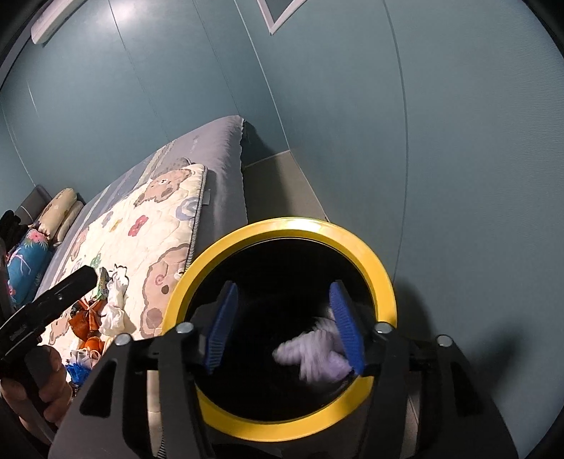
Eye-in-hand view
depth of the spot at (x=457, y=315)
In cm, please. About 19.6 cm from the camera.
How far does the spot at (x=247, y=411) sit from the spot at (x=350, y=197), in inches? About 20.8 in.
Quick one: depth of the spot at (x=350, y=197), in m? Its depth is about 0.561 m.
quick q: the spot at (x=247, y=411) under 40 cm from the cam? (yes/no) Yes
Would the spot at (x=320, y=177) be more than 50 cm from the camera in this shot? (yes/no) Yes
